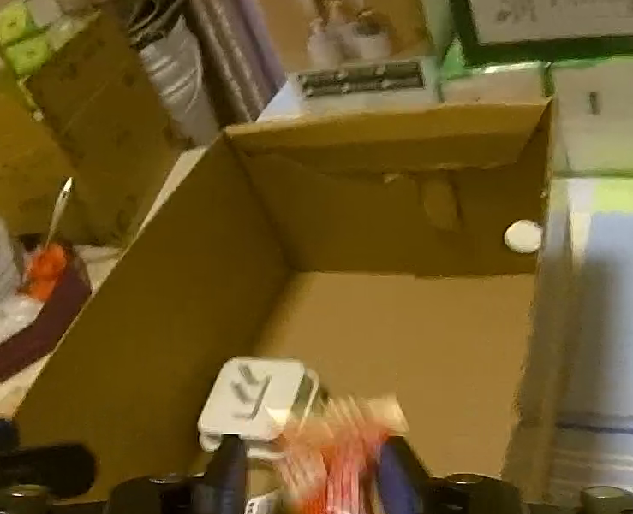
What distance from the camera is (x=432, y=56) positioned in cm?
48.2

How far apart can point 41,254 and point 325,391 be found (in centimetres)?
89.2

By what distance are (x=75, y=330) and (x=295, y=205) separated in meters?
0.18

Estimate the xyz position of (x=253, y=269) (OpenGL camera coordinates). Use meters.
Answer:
(-0.044, -0.009, -0.441)

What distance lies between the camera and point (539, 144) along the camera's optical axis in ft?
1.09

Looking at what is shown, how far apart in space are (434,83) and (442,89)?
0.145 feet

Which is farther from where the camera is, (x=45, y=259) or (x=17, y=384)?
(x=45, y=259)

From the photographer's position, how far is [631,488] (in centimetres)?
27.9

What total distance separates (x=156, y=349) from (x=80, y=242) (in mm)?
942

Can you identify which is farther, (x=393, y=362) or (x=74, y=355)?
(x=393, y=362)

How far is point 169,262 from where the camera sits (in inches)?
14.39

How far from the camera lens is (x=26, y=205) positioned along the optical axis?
1.17 m

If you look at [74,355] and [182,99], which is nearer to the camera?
[74,355]

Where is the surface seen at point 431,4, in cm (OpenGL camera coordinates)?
(8.9, 19.8, -46.7)

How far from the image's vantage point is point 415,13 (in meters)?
0.46

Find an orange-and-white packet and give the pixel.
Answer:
[338, 511]

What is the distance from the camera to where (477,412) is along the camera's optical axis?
34.2cm

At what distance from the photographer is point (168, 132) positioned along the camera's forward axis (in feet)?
4.87
